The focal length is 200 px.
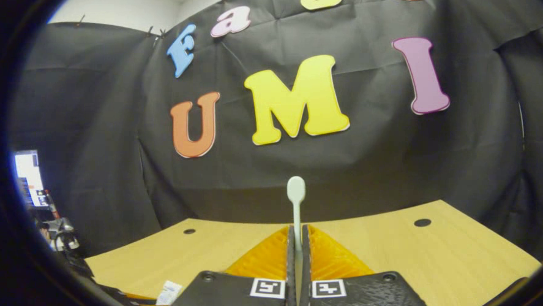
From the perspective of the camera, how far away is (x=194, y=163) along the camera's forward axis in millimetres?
823

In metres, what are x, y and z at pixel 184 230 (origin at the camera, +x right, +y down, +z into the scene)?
(-0.380, 0.373, 0.714)

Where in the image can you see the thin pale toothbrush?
(296, 203)

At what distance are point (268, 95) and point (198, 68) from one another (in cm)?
44.1

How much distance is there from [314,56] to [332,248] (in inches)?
27.88

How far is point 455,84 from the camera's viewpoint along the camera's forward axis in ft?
1.301

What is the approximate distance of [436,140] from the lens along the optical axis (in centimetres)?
46.9

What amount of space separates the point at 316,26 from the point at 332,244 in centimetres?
82.8

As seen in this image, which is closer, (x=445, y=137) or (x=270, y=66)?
(x=445, y=137)

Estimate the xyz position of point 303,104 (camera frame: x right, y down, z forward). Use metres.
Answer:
(0.107, -0.188, 0.648)

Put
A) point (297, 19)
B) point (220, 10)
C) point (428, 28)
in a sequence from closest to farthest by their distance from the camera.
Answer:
point (428, 28) → point (297, 19) → point (220, 10)

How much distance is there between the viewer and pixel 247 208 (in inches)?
29.40

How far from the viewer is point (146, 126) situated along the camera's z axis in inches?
36.56

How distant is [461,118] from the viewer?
41.0cm

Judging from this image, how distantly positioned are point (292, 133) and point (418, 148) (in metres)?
0.436

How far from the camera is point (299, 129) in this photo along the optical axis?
65.8cm

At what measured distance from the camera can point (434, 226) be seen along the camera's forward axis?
1.246ft

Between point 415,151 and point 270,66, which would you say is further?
point 270,66
